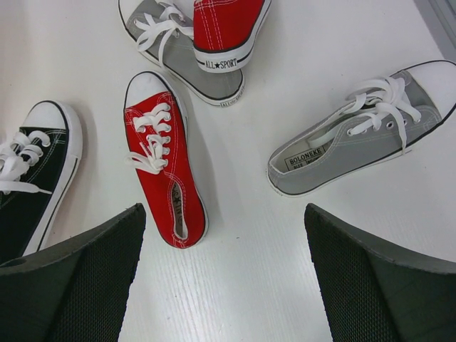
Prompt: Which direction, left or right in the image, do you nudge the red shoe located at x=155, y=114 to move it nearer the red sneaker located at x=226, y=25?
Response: Right

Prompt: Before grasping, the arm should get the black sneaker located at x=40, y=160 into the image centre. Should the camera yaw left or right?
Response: Left

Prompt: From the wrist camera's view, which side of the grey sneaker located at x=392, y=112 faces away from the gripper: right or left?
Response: Right

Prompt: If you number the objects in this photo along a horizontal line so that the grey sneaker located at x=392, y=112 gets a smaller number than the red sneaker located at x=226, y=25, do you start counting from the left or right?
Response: Right

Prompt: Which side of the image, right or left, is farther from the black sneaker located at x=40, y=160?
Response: Right

